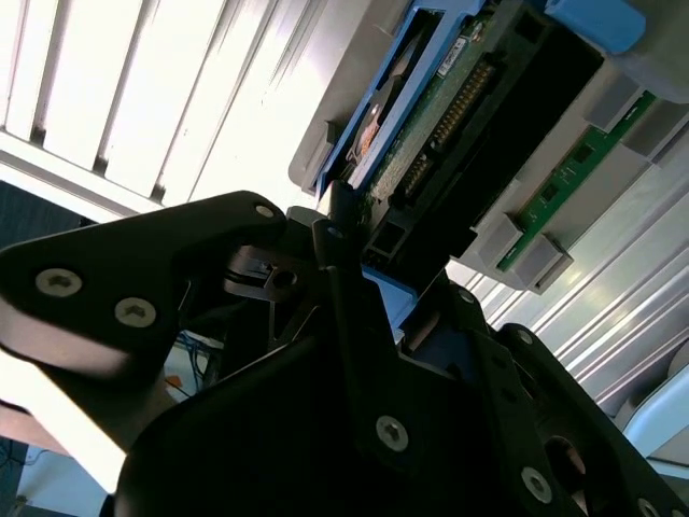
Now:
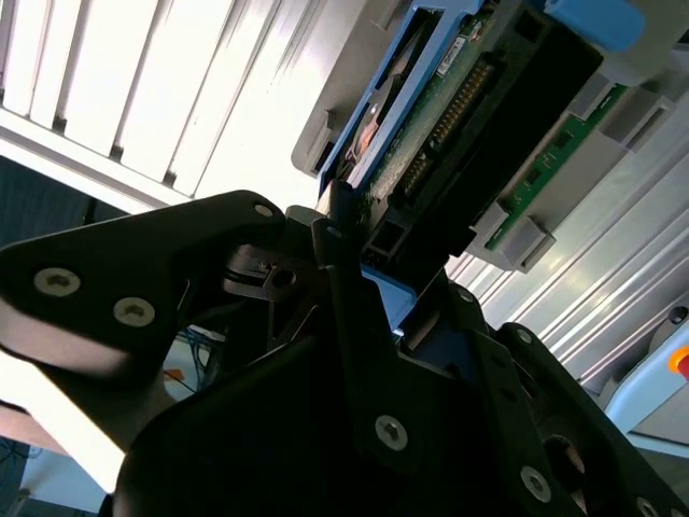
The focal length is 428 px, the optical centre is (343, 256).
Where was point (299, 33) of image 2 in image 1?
[298, 36]
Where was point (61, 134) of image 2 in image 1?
[40, 146]
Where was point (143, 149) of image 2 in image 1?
[130, 161]
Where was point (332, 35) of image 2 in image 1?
[333, 38]
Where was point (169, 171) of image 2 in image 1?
[157, 186]
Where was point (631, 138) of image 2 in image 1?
[658, 152]
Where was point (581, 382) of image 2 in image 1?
[596, 404]
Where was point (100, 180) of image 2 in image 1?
[83, 195]
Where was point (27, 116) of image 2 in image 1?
[3, 128]
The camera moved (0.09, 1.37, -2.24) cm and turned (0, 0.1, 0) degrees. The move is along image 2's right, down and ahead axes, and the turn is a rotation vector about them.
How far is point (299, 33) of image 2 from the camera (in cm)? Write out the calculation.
Same point in image 1: (298, 36)
Lens distortion: small
Without the rotation = (298, 36) rotated by (0, -0.1, 0) degrees = (297, 36)
Shift in y = 36 - 33 = 3 px, too small to triangulate
Estimated depth ≈ 26.5 cm
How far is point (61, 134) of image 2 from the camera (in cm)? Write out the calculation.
Same point in image 1: (40, 146)
Lens distortion: small
Without the rotation = (40, 146) rotated by (0, -0.1, 0) degrees = (39, 146)
Shift in x = 39 - 61 = -22 px
Pixels from centre = 39 - 343 = -304 px
Depth = (focal length · move right - pixels from centre · move ahead) / shift = (428 · 0.09 - (-304) · (-2.24)) / (-22) = (38.52 - 680.96) / (-22) = -642.44 / (-22) = 29.2 cm
